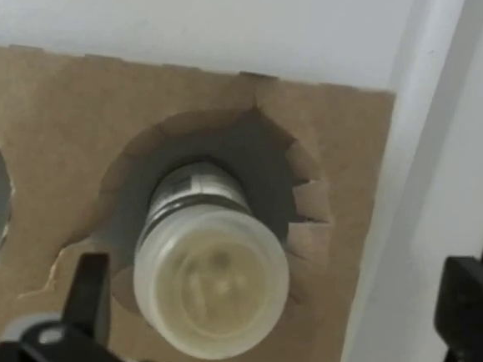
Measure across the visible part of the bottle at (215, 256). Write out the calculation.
True span ≈ 4.5 cm
Endpoints: (140, 311), (263, 222)
Span in the image = √((263 - 140)² + (311 - 222)²) = 152 px
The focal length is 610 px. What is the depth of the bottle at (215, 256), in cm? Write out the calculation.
Depth = focal length · true span / span in the image = 610 · 4.5 / 152 = 18.1 cm
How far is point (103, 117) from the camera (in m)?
0.204
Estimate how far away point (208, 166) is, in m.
0.225
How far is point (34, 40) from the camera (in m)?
0.274
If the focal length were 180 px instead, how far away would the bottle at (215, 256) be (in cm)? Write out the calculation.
Depth = focal length · true span / span in the image = 180 · 4.5 / 152 = 5.3 cm
